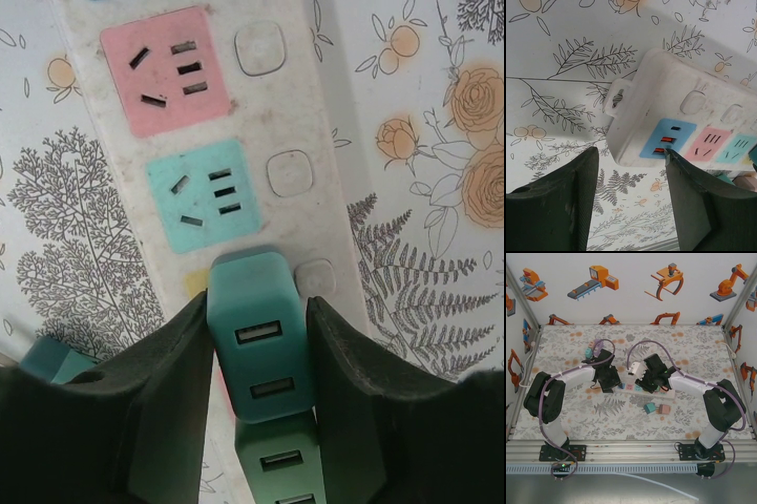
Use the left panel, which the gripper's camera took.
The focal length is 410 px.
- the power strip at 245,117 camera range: 13.9 centimeters
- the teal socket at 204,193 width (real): 3.4 centimeters
